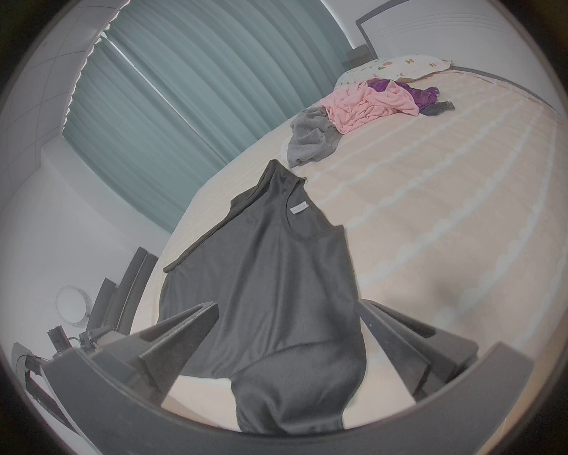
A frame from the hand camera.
(1) The spot at (x=174, y=238) or the spot at (x=277, y=183): which one is nearer the camera?
(a) the spot at (x=174, y=238)
(b) the spot at (x=277, y=183)
Solution: b
(2) The spot at (x=269, y=98) or the spot at (x=198, y=320): which one is nearer the camera?
(a) the spot at (x=198, y=320)
(b) the spot at (x=269, y=98)
Solution: a
(3) The spot at (x=243, y=116) or the spot at (x=394, y=115): which one is nearer the camera?
(a) the spot at (x=243, y=116)
(b) the spot at (x=394, y=115)
Solution: b
(4) How far do you reckon the spot at (x=277, y=183) is from the spot at (x=394, y=115)?
(a) 373 mm
(b) 58 mm
(c) 107 mm
(d) 200 mm
Solution: a
(5) Give the 3D distance separating the spot at (x=353, y=145) and the spot at (x=243, y=116).
(a) 1374 mm
(b) 719 mm
(c) 2626 mm
(d) 5020 mm
Solution: a
